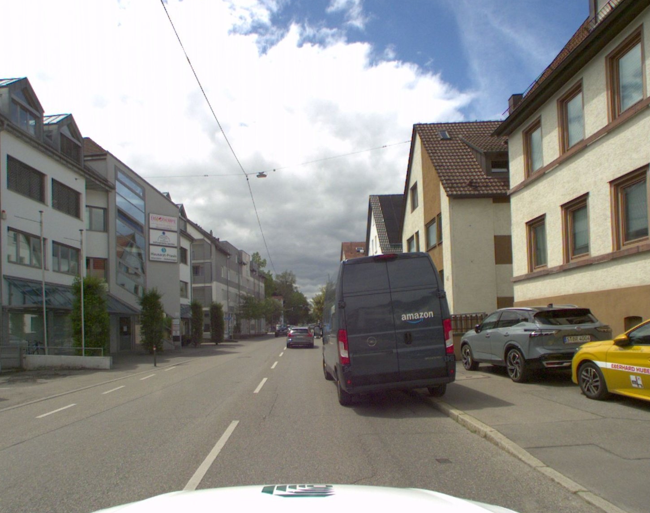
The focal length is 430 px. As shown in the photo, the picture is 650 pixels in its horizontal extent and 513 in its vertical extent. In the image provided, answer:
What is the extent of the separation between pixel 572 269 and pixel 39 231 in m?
22.2

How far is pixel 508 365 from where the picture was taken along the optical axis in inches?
377

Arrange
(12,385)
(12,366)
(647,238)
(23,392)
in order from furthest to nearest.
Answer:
(12,366), (12,385), (23,392), (647,238)

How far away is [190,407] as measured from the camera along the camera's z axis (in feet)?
26.0

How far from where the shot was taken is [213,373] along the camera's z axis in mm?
14619

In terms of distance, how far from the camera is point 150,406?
843cm

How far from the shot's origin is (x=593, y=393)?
23.6 ft

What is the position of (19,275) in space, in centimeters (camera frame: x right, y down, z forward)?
(-1396, 85, 1884)

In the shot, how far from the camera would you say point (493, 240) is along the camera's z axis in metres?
21.2

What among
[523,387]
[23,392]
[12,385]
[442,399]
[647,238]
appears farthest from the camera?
[12,385]

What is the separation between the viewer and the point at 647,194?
379 inches

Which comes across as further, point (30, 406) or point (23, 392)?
point (23, 392)

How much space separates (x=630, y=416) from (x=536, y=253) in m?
8.69

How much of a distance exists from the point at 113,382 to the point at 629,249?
1388cm

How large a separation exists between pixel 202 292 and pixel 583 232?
4656 cm

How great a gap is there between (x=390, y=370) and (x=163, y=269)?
24935 mm

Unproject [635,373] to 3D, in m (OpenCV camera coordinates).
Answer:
(4.35, 1.66, 6.32)

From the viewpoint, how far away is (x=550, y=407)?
6721 mm

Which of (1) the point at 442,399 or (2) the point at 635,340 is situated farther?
(1) the point at 442,399

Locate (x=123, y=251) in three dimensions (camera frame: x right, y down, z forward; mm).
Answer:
(-13160, -288, 27601)

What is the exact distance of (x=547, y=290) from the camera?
13037mm

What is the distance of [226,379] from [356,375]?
664 cm
